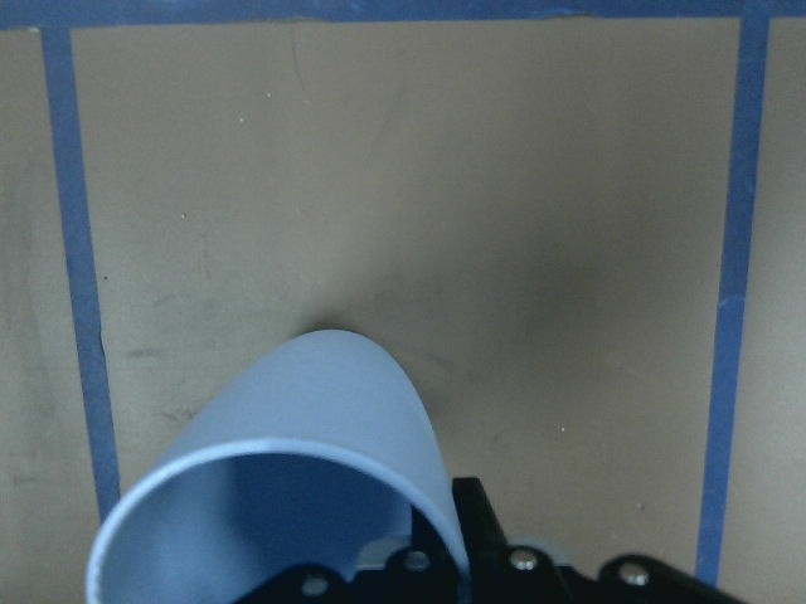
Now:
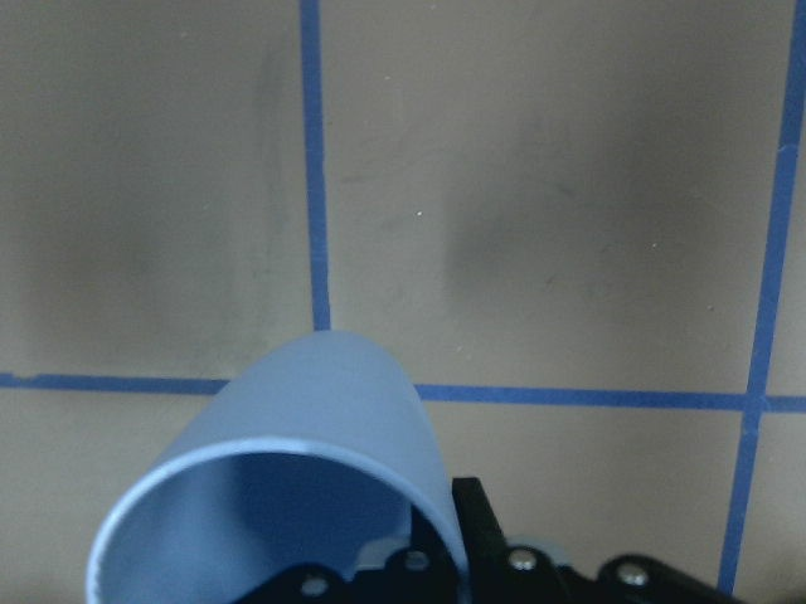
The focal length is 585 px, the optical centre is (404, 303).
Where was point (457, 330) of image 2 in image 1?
hidden
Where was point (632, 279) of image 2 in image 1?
[538, 473]
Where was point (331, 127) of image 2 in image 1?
[108, 283]
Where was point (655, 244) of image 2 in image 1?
[565, 427]
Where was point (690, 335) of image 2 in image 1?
[618, 540]
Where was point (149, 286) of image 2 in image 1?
out of view
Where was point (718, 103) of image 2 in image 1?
[636, 245]
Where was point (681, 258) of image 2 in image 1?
[600, 444]
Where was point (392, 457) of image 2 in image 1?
moved
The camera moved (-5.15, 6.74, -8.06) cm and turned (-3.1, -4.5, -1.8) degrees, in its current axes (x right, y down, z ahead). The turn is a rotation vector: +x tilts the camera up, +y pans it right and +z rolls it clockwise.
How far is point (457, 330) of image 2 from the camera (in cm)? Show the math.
In image 1: hidden, so can't triangulate
Depth: about 31.6 cm
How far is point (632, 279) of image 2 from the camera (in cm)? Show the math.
In image 1: (538, 473)
Lens distortion: small
Without the rotation = (538, 473) rotated by (3.1, 4.5, 1.8) degrees = (580, 447)
Disparity in y = 447 - 279 = 168 px
Pixels from centre = 447 - 303 = 144 px
Depth = (focal length * move down - pixels from centre * move ahead) / disparity = (585 * 6.74 - 144 * (-8.06)) / 168 = (3942.9 - (-1160.64)) / 168 = 5103.54 / 168 = 30.4 cm
